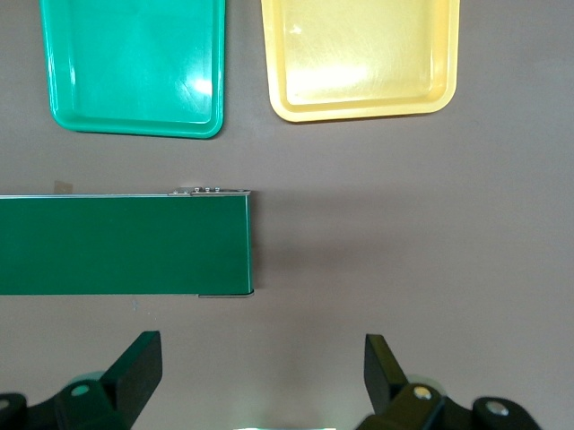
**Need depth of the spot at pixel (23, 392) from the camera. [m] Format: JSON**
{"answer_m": 0.643}

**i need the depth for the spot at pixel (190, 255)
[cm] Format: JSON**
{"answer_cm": 50.5}

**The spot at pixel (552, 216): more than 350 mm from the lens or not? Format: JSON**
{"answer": true}

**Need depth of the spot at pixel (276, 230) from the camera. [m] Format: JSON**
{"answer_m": 0.564}

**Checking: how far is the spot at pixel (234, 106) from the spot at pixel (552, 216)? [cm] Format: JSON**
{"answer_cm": 53.4}

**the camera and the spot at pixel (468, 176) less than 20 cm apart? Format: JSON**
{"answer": false}

